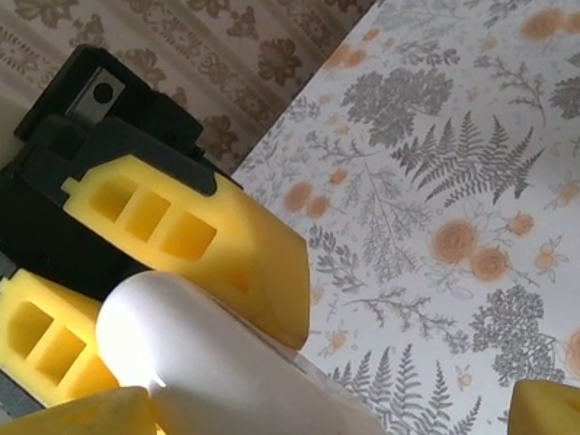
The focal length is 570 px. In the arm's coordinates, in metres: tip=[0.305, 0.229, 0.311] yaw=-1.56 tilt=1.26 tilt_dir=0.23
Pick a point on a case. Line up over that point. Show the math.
Case: pixel (242, 406)
Where the gripper would land: (334, 409)
Error right in the picture ≈ -0.008 m
Error up in the picture ≈ -0.002 m
Picture right, in the arm's axes = (cos(yaw), sin(yaw)) = (cos(-1.56), sin(-1.56)) = (0.011, -1.000)
Picture up, in the arm's axes = (-sin(yaw), cos(yaw)) = (1.000, 0.011)
Move = error right · picture right + error up · picture up = -0.008 · (0.011, -1.000) + (-0.002) · (1.000, 0.011) = (-0.002, 0.008) m
Target = tip + move = (0.305, 0.229) + (-0.002, 0.008) = (0.303, 0.237) m
Length of the move = √((-0.002)² + 0.008²) = 0.008 m
Lined up already (within 0.02 m)? 0.008 < 0.02, so yes
